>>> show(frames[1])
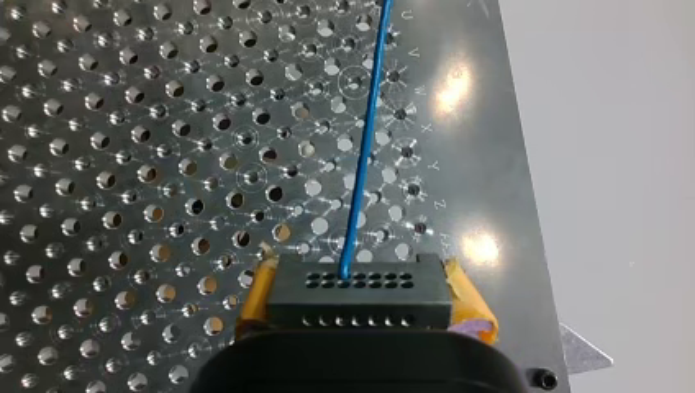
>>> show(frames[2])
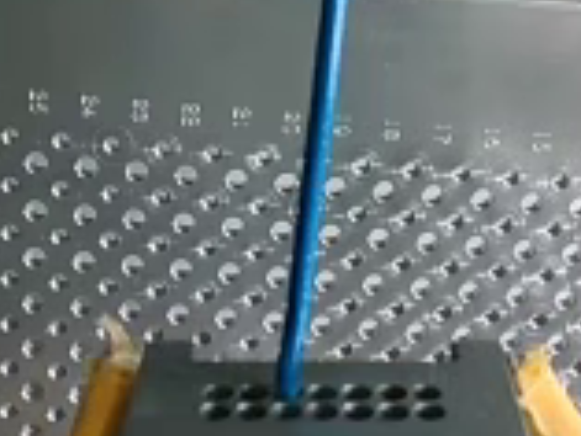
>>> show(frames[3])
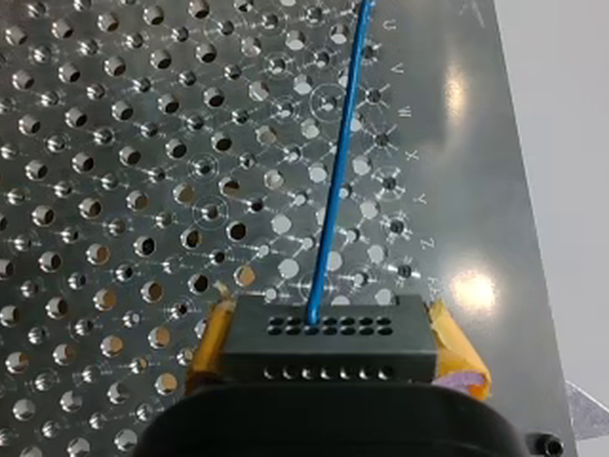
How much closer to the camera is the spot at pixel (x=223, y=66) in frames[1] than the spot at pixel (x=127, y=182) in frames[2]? 196 mm
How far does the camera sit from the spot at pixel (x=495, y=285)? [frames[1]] Around 254 mm
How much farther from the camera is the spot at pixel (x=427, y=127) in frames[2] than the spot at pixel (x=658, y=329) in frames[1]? 166 mm
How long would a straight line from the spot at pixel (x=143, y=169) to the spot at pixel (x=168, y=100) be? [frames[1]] Around 37 mm
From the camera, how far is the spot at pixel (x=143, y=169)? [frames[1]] Around 246 mm
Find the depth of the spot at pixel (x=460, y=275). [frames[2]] Around 458 mm
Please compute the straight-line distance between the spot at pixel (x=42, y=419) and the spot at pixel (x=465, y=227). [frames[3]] Around 200 mm
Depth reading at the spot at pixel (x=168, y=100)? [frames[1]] Around 249 mm
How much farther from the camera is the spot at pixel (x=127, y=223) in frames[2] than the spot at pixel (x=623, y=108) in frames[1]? 181 mm
